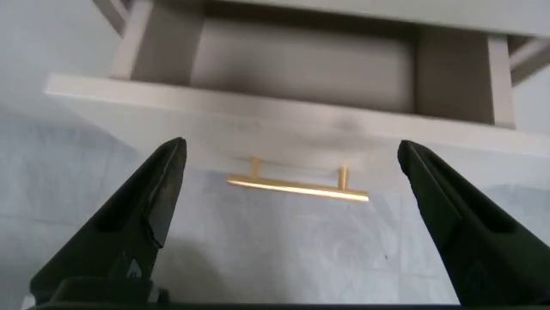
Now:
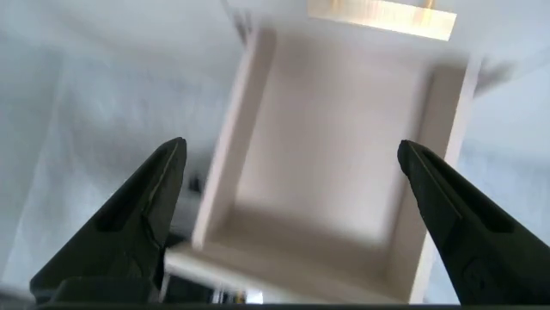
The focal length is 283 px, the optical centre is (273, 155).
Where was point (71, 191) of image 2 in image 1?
out of view
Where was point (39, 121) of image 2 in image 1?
out of view
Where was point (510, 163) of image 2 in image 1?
[496, 191]
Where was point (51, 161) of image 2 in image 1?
out of view
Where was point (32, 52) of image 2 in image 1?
out of view
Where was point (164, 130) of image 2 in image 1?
[59, 205]
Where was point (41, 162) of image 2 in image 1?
out of view
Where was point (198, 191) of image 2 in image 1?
hidden
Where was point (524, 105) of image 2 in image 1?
out of view
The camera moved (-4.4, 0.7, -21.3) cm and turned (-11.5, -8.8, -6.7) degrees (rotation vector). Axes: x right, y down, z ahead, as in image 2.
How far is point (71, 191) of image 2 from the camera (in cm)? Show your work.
Same point in image 1: out of view, so can't triangulate
Depth by eye ≈ 110.1 cm
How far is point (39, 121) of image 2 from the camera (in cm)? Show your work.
Same point in image 1: out of view, so can't triangulate
Depth by eye ≈ 106.2 cm
